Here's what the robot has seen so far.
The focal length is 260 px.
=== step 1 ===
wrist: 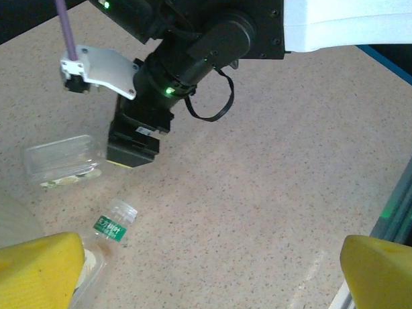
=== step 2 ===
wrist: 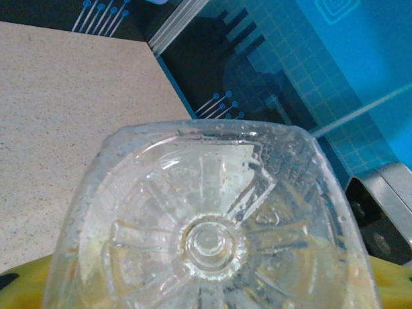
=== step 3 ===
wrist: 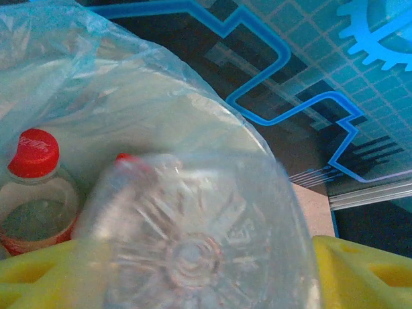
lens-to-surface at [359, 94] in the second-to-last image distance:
60.1cm
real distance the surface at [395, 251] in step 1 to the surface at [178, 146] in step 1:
38.3cm
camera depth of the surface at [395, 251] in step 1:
7.5cm
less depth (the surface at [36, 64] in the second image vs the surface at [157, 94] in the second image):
the surface at [36, 64] in the second image
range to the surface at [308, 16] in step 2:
61.6cm
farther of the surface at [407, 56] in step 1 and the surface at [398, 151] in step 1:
the surface at [407, 56] in step 1
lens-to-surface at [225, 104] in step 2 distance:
79.1cm
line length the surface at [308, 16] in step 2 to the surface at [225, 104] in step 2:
31.3cm
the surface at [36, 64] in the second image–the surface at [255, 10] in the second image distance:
53.1cm
